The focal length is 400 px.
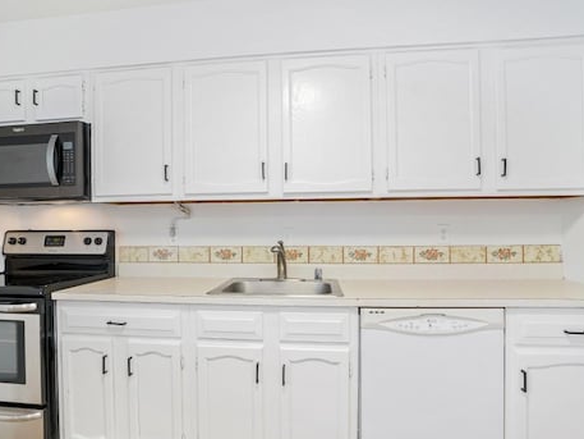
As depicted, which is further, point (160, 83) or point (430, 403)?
point (160, 83)

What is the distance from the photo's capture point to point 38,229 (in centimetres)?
249

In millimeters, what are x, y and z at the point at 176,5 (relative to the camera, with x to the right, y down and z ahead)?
(-610, -1123, 2115)

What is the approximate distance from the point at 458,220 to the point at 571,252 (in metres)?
0.58

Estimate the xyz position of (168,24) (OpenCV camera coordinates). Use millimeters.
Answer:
(-658, -1024, 2113)

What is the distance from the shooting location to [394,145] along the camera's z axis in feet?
6.53

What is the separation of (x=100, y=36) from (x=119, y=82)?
29 cm

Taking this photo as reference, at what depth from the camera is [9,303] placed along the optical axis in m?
1.80

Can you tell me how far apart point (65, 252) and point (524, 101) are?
2.63 m

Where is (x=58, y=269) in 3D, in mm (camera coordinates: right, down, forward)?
(-1455, 310, 2407)

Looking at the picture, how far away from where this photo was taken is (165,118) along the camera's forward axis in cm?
210

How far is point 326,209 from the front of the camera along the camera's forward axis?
2.34m

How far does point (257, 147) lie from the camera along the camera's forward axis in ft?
6.73

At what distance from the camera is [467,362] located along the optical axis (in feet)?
5.57

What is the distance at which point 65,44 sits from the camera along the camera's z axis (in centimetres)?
218

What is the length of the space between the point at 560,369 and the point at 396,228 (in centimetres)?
99

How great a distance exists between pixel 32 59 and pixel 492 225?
2.73 m

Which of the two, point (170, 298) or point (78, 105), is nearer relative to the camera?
point (170, 298)

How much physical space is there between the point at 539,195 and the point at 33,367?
2526 mm

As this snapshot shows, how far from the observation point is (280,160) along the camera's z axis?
204 cm

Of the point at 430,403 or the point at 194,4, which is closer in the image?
the point at 430,403
